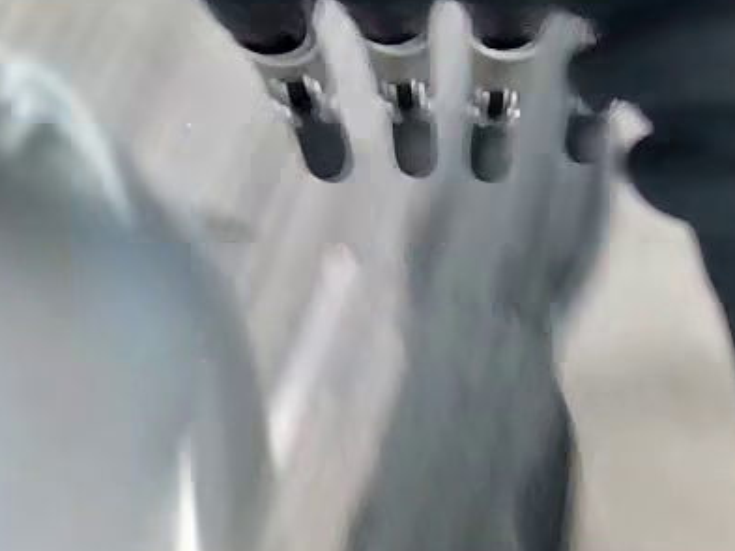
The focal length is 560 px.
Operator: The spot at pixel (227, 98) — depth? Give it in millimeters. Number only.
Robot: 607
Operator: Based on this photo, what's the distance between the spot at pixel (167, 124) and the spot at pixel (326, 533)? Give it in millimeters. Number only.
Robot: 420
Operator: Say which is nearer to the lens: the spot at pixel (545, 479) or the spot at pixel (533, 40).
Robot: spot at pixel (533, 40)
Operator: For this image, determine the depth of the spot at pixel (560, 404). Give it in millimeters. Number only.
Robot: 613
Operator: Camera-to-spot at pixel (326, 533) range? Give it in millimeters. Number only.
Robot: 548
